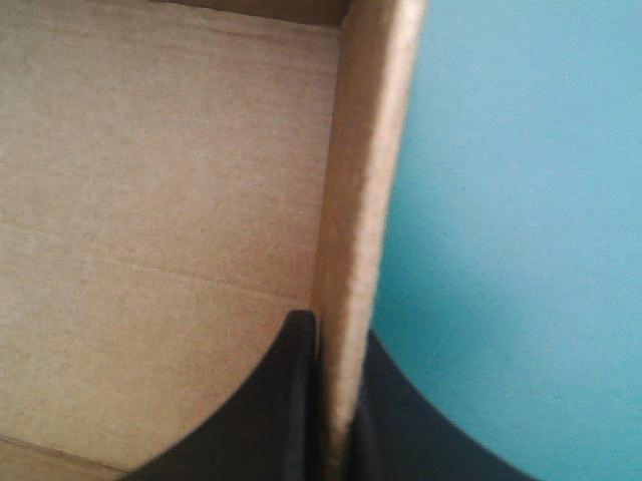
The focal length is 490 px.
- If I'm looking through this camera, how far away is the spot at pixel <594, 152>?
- Roughly 0.169 m from the viewpoint.
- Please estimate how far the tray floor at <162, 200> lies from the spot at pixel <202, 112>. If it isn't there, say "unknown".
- Just about 0.036 m.
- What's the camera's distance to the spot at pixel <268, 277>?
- The depth is 0.184 m.
